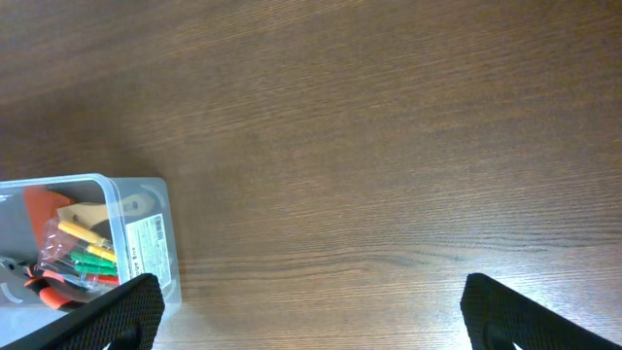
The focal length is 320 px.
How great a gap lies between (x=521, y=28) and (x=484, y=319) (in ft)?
1.037

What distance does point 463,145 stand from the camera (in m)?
0.312

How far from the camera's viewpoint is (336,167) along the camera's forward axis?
0.337 meters

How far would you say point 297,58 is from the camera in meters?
0.338

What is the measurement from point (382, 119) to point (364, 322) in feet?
0.720

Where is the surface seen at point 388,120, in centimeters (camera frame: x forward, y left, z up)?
(32.4, -8.2, 5.5)

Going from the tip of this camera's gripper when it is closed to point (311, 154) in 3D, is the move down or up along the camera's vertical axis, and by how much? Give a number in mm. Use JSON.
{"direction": "up", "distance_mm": 56}

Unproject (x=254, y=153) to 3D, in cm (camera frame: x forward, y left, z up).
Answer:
(35.4, 6.1, 2.3)

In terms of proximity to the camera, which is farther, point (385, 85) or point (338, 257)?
point (338, 257)

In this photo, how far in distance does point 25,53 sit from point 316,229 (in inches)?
17.29

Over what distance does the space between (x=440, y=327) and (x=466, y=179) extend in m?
0.156

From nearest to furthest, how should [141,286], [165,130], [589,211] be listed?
[141,286]
[589,211]
[165,130]

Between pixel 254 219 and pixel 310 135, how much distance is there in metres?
0.114

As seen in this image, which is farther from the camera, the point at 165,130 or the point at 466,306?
the point at 165,130

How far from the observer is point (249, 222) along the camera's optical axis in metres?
0.361

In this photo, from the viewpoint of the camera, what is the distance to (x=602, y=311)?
0.297m

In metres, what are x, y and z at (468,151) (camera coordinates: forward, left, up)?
(0.311, -0.159, 0.023)

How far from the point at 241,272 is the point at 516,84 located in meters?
0.349

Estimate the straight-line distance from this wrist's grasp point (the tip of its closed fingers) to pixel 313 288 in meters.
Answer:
0.273

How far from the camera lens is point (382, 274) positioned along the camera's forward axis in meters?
0.335

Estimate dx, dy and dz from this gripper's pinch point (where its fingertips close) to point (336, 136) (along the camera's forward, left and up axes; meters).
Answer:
(0.241, -0.031, 0.074)

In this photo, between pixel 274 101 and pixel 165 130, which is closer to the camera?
pixel 274 101

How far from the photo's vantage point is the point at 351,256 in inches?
13.40

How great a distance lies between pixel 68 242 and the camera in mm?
371

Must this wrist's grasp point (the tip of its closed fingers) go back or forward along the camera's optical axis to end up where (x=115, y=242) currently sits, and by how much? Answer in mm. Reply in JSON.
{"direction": "forward", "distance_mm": 186}

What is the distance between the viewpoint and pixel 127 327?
0.079 m

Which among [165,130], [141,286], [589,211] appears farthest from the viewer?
[165,130]
